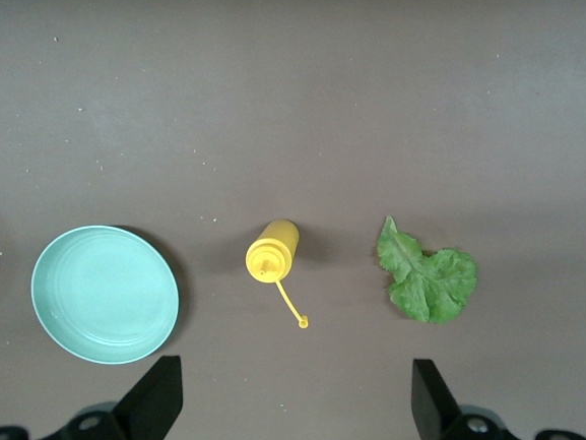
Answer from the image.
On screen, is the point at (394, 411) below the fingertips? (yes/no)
Yes.
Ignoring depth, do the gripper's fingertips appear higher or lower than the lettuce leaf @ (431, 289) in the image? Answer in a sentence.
In the image, the gripper's fingertips appear lower than the lettuce leaf @ (431, 289).
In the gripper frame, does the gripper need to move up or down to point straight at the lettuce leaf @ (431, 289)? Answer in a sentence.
In gripper coordinates, the vertical direction toward the lettuce leaf @ (431, 289) is down.
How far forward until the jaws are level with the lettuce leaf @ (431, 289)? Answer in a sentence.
To be level with the lettuce leaf @ (431, 289), the gripper must still advance 378 mm.
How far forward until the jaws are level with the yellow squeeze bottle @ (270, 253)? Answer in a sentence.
To be level with the yellow squeeze bottle @ (270, 253), the gripper must still advance 233 mm.
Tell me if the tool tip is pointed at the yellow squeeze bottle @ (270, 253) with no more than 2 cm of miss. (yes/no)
no
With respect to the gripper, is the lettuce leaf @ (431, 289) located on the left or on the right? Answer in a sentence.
To center on the lettuce leaf @ (431, 289), the arm must translate right.
